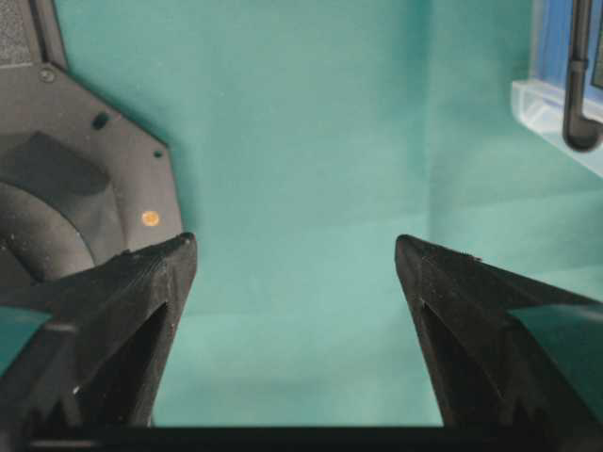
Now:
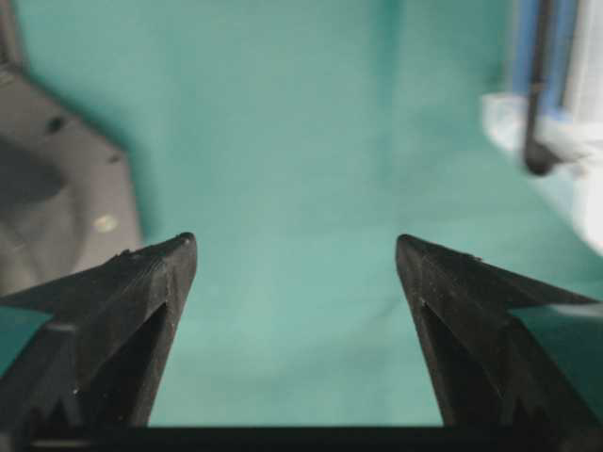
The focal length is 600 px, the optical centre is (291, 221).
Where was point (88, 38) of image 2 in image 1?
[129, 36]
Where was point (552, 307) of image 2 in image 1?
on the gripper
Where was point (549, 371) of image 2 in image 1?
on the gripper
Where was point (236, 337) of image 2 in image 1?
[272, 332]
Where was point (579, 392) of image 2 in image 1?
on the gripper
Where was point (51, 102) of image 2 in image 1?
[95, 99]
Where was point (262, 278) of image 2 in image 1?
[297, 270]
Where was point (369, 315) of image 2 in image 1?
[402, 304]
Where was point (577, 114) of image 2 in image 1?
out of view
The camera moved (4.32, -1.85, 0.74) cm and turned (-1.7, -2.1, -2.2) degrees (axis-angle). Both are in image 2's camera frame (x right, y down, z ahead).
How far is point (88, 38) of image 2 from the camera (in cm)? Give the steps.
In image 1: (129, 36)
Lens distortion: small
With the camera's turn undone = (129, 36) rotated by (1.7, 2.1, 2.2) degrees = (158, 12)
Disparity in x = 158 - 88 = 70 px
Pixels from centre = 158 - 291 = -133 px
Depth = (focal length · move right - pixels from centre · move ahead) / disparity = (600 · 4.32 - (-133) · 0.74) / 70 = (2592 - (-98.42)) / 70 = 2690.42 / 70 = 38.4 cm
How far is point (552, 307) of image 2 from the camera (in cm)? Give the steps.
In image 1: it moves with the camera, so can't triangulate
Depth ≈ 10.2 cm
